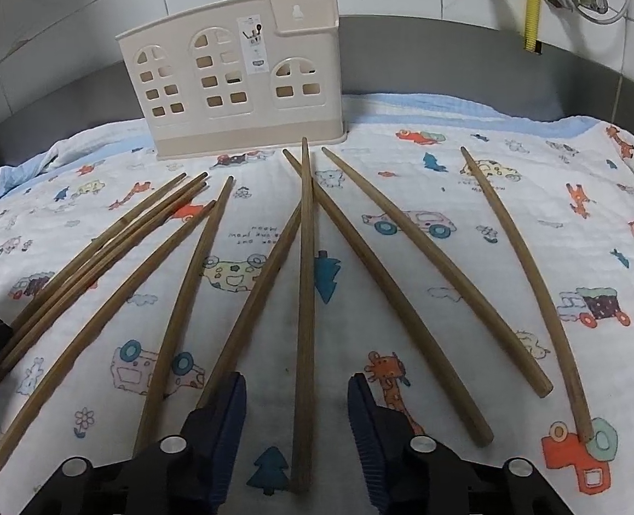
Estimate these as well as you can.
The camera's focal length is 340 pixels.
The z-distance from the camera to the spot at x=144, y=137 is 14.3 inches.
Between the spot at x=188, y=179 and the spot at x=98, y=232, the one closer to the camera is the spot at x=98, y=232.
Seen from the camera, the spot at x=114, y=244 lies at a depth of 8.1 inches.
